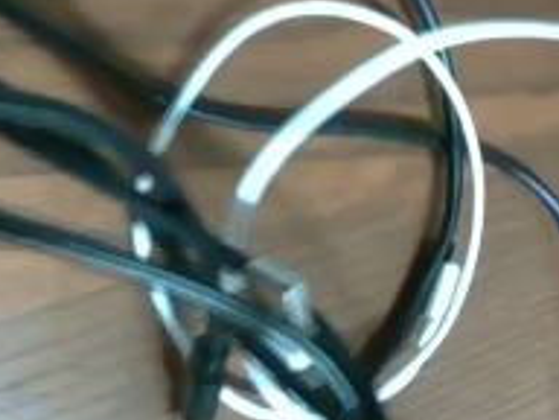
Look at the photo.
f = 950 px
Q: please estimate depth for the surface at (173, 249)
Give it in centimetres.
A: 23.1 cm
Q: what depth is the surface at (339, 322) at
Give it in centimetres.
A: 26.9 cm
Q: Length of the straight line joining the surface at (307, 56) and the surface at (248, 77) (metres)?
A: 0.019 m
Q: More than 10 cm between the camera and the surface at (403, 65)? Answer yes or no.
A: yes
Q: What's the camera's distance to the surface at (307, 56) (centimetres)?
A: 25.8 cm
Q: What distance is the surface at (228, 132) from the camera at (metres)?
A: 0.246 m
